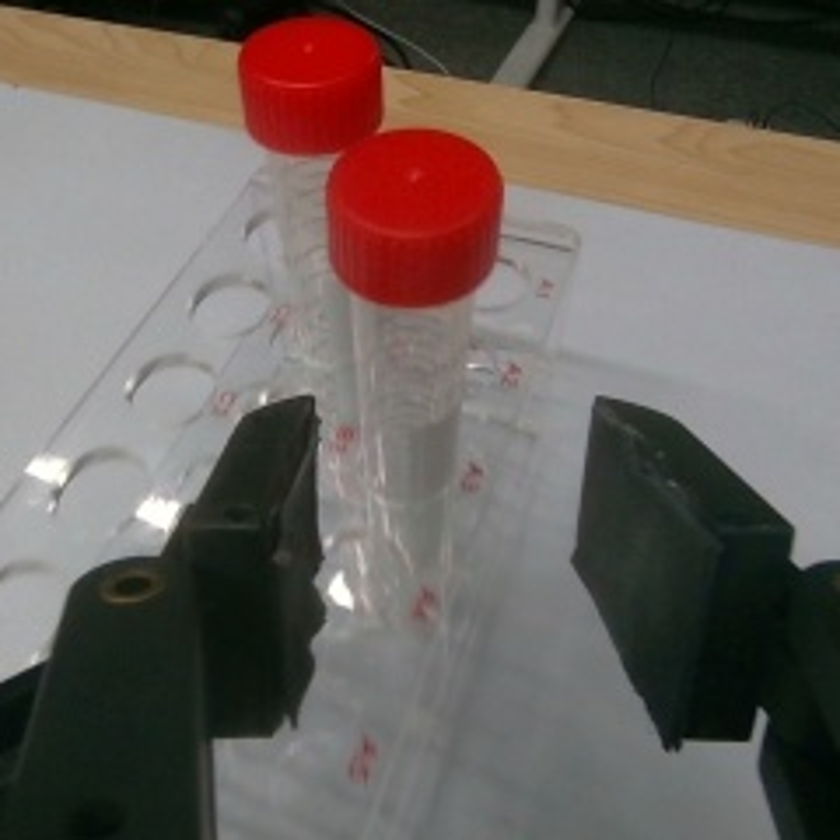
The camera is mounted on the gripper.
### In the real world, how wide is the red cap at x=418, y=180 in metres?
0.019

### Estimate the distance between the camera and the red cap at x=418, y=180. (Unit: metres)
0.086

